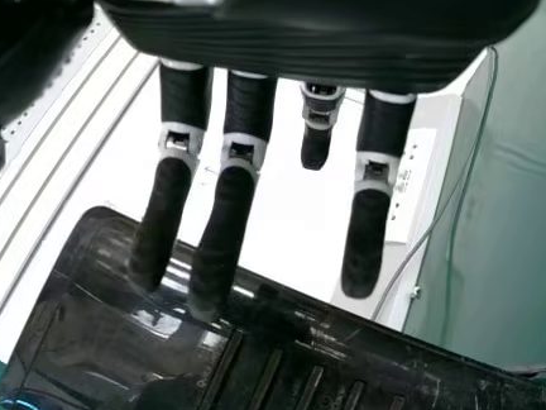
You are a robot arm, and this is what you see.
distance camera to the spot at pixel (384, 341): 168 mm
depth at the spot at pixel (96, 324): 160 mm
lens-to-spot at pixel (114, 233) distance: 170 mm
the spot at pixel (322, 385) camera depth: 160 mm
the spot at pixel (110, 292) z-depth: 163 mm
the spot at pixel (263, 332) camera range: 165 mm
Euclidean distance the spot at pixel (110, 292) to the spot at pixel (96, 265): 12 mm
true distance the spot at pixel (384, 341) to the spot at pixel (96, 324): 107 mm
